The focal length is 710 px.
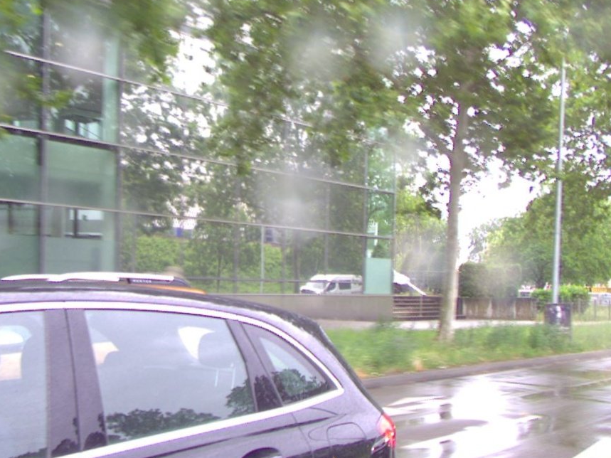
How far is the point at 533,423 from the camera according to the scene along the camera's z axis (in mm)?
8736

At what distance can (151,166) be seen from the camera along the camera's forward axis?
1286 inches

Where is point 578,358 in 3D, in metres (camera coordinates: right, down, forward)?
(6.46, 3.08, 18.28)

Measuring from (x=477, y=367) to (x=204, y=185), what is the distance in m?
25.9

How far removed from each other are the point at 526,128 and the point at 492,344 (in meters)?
4.87

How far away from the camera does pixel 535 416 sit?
30.0 ft

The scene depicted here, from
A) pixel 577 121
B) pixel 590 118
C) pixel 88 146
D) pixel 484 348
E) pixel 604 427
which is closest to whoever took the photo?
pixel 604 427

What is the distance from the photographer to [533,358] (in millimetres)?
16868

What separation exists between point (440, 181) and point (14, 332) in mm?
20555

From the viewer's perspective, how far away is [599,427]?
28.2 ft

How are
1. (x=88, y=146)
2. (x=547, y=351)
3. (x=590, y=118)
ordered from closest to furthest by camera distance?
1. (x=547, y=351)
2. (x=88, y=146)
3. (x=590, y=118)

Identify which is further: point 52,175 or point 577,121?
point 52,175

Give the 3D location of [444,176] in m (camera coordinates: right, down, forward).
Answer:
(4.04, -1.45, 22.43)

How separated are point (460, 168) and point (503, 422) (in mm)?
10103

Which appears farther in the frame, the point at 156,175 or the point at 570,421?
the point at 156,175

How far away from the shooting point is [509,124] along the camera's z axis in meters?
17.8

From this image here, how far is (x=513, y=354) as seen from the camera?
1657cm

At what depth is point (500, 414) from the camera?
30.6 feet

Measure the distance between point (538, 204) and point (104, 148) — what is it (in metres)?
16.6

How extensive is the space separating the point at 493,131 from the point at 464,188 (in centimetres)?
390

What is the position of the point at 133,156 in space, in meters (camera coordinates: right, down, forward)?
(-7.02, -2.88, 28.31)

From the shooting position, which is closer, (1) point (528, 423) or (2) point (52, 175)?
(1) point (528, 423)

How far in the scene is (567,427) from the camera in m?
8.70
